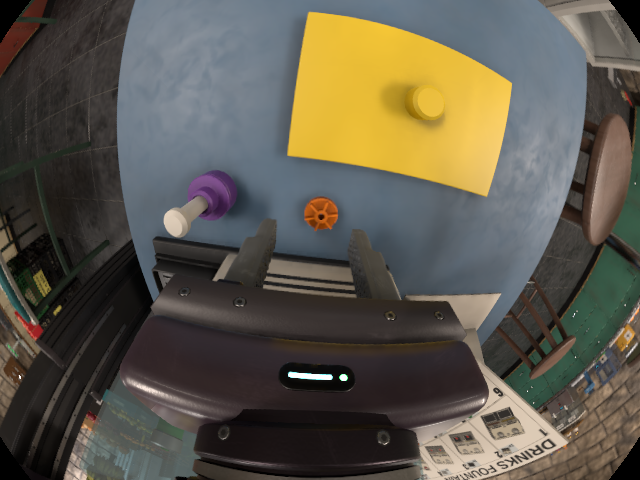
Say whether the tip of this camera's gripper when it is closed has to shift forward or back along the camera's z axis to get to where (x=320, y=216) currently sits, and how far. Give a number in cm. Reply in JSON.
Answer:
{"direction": "forward", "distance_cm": 5.4}

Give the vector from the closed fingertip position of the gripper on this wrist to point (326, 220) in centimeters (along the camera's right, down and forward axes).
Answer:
(1.1, -1.5, 4.7)

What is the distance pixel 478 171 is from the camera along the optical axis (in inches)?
7.29

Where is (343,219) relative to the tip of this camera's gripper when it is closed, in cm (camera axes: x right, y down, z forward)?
(2.8, -1.8, 6.2)

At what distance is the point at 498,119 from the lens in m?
0.156

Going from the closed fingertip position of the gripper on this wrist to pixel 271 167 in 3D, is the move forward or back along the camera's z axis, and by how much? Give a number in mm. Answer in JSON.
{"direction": "forward", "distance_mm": 36}

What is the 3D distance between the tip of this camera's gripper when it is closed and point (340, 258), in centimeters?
9.2

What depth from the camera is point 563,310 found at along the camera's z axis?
150.6cm

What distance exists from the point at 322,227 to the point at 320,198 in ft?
0.096

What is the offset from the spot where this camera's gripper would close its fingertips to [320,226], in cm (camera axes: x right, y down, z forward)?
(0.5, -1.0, 5.6)

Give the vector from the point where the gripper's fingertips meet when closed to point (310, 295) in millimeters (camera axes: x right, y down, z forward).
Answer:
(2, 22, -87)

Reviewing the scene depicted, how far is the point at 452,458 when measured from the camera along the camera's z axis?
0.621 ft

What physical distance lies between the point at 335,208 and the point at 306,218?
0.095 feet

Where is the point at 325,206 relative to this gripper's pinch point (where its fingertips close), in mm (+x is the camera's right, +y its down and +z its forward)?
(10, -28, 40)

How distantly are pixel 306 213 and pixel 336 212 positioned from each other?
0.028 m

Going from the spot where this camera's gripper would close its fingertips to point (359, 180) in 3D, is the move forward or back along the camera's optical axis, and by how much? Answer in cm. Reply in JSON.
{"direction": "forward", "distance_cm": 4.3}

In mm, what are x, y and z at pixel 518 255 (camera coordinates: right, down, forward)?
(303, 24, 251)

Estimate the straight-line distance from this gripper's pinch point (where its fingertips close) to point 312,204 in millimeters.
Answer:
51

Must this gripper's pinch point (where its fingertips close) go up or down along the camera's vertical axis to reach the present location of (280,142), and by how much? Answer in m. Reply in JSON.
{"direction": "up", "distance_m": 0.085}

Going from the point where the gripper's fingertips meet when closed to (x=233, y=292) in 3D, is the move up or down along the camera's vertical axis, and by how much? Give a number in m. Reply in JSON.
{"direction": "down", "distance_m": 0.021}
